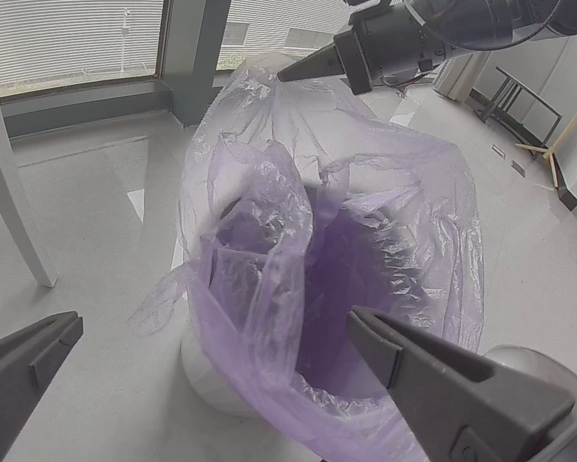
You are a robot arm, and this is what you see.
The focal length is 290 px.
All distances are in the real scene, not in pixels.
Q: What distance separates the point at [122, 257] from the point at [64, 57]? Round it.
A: approximately 19 inches
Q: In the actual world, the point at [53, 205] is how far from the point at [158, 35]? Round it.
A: approximately 19 inches
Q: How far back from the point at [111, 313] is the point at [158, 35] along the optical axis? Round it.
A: approximately 8 inches
